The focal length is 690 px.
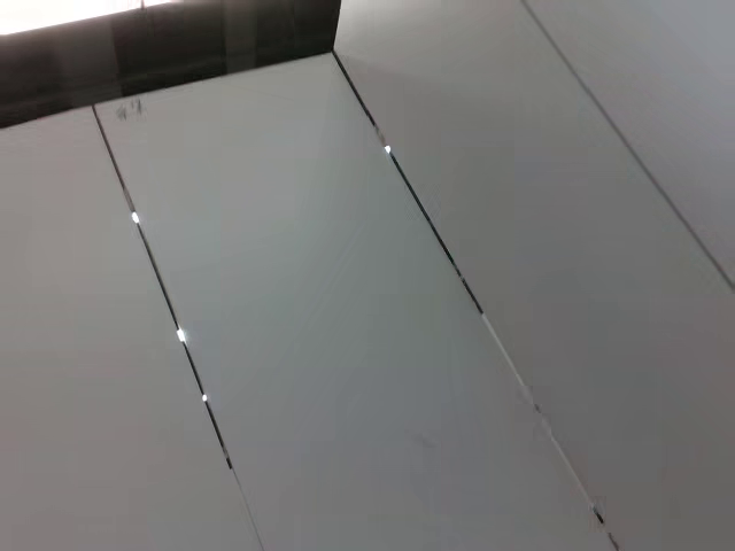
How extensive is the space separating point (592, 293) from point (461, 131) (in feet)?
0.961

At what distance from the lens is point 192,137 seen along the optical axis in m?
1.090

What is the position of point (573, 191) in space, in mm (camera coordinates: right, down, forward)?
(232, -101, 818)

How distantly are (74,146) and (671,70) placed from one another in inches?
32.14

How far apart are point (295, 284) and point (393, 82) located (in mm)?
354

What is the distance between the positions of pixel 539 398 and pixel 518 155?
34.0 centimetres

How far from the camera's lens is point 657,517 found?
33.22 inches

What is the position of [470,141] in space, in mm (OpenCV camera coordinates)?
(131, -186, 957)

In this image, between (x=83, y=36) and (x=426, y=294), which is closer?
(x=426, y=294)

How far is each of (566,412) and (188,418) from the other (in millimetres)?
494

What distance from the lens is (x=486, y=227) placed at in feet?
3.209

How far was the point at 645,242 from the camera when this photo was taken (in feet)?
2.474

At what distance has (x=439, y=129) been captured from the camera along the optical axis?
39.77 inches

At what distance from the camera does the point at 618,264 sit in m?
0.795

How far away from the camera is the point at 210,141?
3.578 ft

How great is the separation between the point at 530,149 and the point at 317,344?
0.382m

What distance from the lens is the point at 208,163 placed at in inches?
42.20

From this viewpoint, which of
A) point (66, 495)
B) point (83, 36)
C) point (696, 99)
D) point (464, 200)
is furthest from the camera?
point (83, 36)

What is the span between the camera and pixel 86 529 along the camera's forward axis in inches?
31.89

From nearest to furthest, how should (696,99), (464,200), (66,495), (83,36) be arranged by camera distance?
(696,99), (66,495), (464,200), (83,36)

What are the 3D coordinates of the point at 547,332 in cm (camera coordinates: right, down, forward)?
(22.8, 7.3, 92.6)

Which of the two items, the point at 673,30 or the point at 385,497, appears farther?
the point at 385,497

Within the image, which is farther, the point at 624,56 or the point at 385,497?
the point at 385,497
